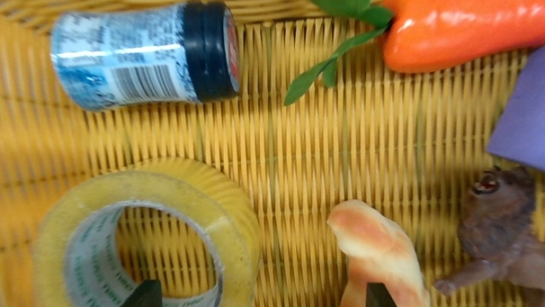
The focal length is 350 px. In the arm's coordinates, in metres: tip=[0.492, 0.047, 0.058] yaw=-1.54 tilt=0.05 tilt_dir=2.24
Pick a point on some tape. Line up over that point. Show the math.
Tape: pixel (229, 244)
Where the gripper would land: (275, 247)
Gap right in the image ≈ -0.018 m
Gap up in the image ≈ 0.021 m
Image right, in the arm's axes = (cos(yaw), sin(yaw)) = (cos(-1.54), sin(-1.54)) = (0.031, -1.000)
Image up, in the arm's axes = (-sin(yaw), cos(yaw)) = (1.000, 0.031)
Move = gap right × image right + gap up × image up = -0.018 × (0.031, -1.000) + 0.021 × (1.000, 0.031) = (0.020, 0.019) m
Target = tip + move = (0.492, 0.047) + (0.020, 0.019) = (0.512, 0.066) m
Distance to move = √(0.020² + 0.019²) = 0.028 m
Already lined up (within 0.02 m)? 0.028 ≥ 0.02, so no
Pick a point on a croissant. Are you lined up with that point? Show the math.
Croissant: pixel (382, 257)
Where the gripper would land: (275, 247)
Gap right in the image ≈ 0.060 m
Gap up in the image ≈ 0.005 m, after correcting for the viewing angle (in raw pixels, the point is below the landing spot)
Image right, in the arm's axes = (cos(yaw), sin(yaw)) = (cos(-1.54), sin(-1.54)) = (0.031, -1.000)
Image up, in the arm's axes = (-sin(yaw), cos(yaw)) = (1.000, 0.031)
Move = gap right × image right + gap up × image up = 0.060 × (0.031, -1.000) + 0.005 × (1.000, 0.031) = (0.007, -0.060) m
Target = tip + move = (0.492, 0.047) + (0.007, -0.060) = (0.499, -0.013) m
Distance to move = √(0.007² + (-0.060)²) = 0.060 m
Lined up (within 0.02 m)? 0.060 ≥ 0.02, so no
